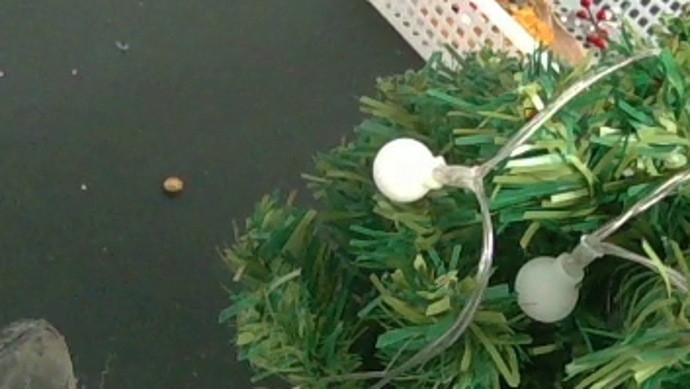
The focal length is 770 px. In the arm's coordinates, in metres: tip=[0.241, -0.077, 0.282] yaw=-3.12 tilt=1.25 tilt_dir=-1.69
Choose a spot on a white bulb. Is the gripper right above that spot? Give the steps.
White bulb: pixel (407, 165)
Going straight down, the gripper lands: below the image
Error right in the image ~ 0.014 m
Error up in the image ~ 0.074 m
Image right, in the arm's axes = (cos(yaw), sin(yaw)) = (cos(-3.12), sin(-3.12)) = (-1.000, -0.022)
Image up, in the arm's axes = (-sin(yaw), cos(yaw)) = (0.022, -1.000)
Move = error right * image right + error up * image up = 0.014 * (-1.000, -0.022) + 0.074 * (0.022, -1.000) = (-0.012, -0.074) m
Target = tip + move = (0.241, -0.077) + (-0.012, -0.074) = (0.229, -0.151) m
Length of the move = sqrt((-0.012)**2 + (-0.074)**2) = 0.075 m
Lined up (within 0.02 m)? 0.075 >= 0.02, so no
